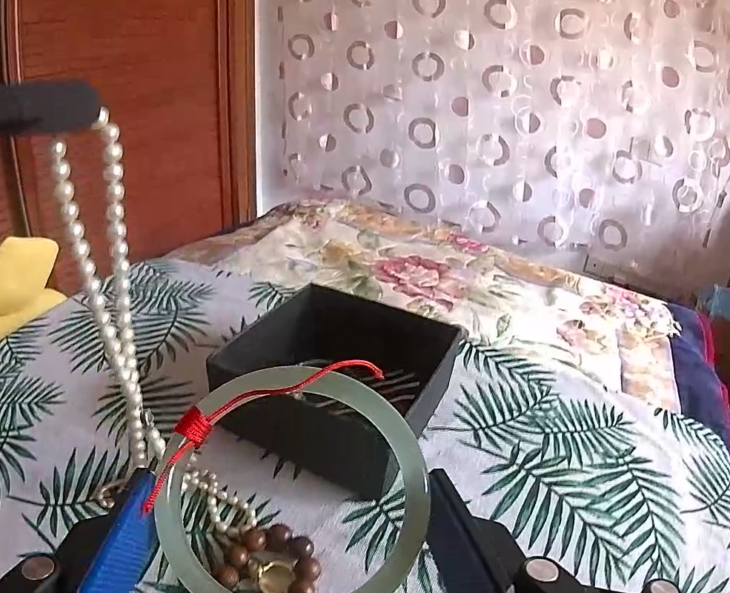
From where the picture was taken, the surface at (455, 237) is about 4.8 feet away.
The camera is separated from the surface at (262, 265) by 3.6 feet.
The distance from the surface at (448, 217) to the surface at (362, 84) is 2.5 feet.
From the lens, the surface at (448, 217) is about 7.1 feet away.
